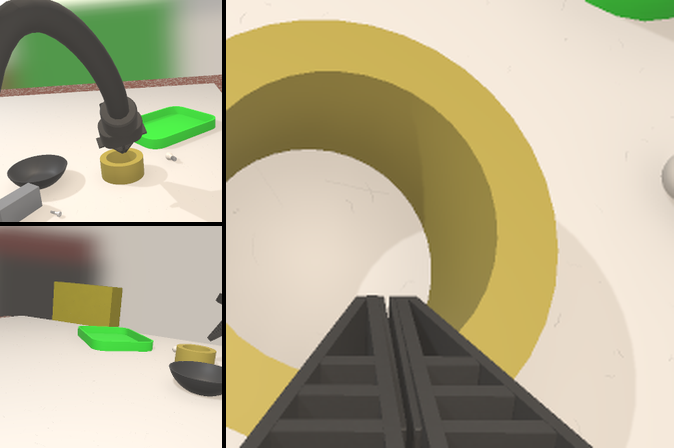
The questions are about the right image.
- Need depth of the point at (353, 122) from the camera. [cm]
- 16.9 cm
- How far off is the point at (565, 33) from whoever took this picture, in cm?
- 24.1 cm
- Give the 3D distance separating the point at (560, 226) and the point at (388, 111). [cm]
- 8.1 cm
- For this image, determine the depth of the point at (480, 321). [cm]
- 13.7 cm
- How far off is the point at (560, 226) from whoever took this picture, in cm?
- 21.2 cm
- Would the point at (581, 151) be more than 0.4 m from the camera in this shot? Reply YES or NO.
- NO
